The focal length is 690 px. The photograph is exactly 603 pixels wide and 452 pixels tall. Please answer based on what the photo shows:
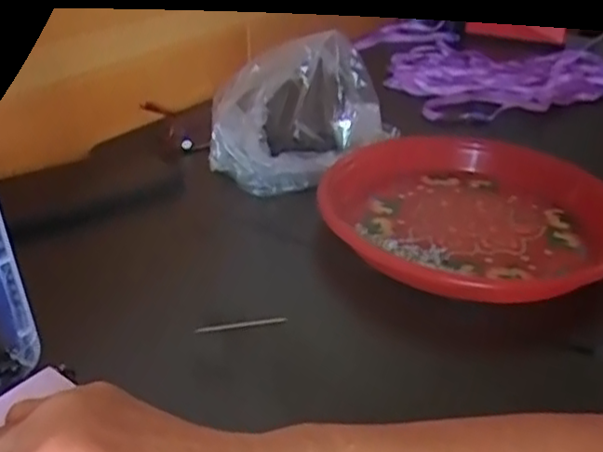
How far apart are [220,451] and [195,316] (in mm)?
420

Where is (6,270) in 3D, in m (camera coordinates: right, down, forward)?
(-0.158, 0.024, 0.369)

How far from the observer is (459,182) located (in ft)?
1.984

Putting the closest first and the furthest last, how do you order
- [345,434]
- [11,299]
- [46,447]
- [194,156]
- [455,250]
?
[46,447]
[345,434]
[11,299]
[455,250]
[194,156]

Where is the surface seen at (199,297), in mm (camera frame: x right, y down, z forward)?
(-94, 66, 634)

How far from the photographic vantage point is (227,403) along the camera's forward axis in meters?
0.689

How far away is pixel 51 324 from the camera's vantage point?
705 mm

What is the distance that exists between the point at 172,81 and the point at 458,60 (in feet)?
1.156

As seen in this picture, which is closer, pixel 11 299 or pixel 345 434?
pixel 345 434

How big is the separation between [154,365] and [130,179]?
19.7cm

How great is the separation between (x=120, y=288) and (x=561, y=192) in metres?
0.414

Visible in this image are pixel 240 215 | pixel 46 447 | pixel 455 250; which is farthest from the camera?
pixel 240 215

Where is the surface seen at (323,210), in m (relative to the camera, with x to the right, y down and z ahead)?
(0.016, -0.012, 0.514)

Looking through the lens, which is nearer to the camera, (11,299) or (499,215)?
(11,299)

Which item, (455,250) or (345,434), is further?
(455,250)

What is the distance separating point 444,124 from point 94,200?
1.218ft

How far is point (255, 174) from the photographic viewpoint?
1.856ft

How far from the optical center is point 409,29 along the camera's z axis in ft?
3.277

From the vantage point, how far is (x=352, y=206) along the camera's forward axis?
55.0 centimetres

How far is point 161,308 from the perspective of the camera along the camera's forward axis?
26.01 inches

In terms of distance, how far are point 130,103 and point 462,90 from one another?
0.381 m

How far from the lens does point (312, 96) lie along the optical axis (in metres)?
0.640

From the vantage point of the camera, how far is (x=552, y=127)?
2.192 ft
